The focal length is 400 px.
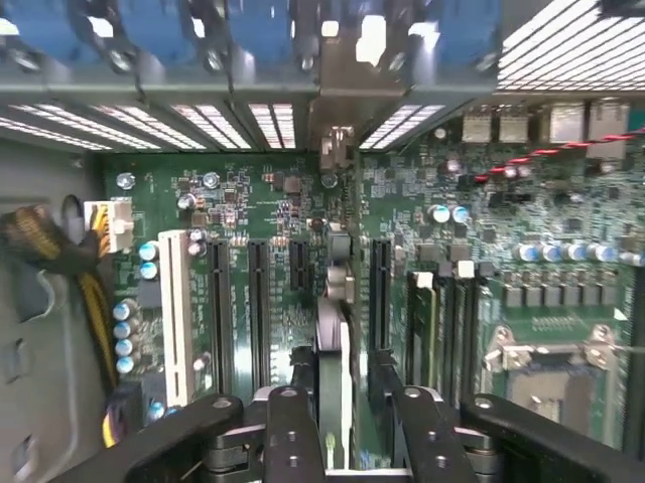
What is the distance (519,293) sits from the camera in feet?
0.67

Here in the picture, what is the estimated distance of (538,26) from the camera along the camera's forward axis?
0.10 meters

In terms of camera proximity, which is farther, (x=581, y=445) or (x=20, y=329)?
(x=20, y=329)

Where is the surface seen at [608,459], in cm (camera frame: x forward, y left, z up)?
(7.6, -5.6, -4.2)

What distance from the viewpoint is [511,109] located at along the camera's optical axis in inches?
7.21

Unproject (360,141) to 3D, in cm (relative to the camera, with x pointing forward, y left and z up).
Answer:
(16.4, -1.6, 4.4)

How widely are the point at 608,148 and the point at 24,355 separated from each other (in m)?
0.26

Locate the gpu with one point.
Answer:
(336, 352)

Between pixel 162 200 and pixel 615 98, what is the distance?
8.29 inches

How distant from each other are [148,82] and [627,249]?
23.8 centimetres

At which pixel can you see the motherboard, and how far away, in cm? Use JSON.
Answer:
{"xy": [564, 231], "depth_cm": 20.7}

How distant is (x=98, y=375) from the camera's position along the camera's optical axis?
196mm

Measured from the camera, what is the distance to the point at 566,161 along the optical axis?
0.664 feet

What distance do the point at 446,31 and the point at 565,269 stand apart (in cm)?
17.6

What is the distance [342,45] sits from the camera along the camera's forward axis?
8.7 centimetres

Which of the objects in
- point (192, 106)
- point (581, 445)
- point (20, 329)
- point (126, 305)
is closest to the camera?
point (581, 445)

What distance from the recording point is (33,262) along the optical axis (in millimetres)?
132

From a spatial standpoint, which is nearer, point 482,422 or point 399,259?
point 482,422

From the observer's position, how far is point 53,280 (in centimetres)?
15.5
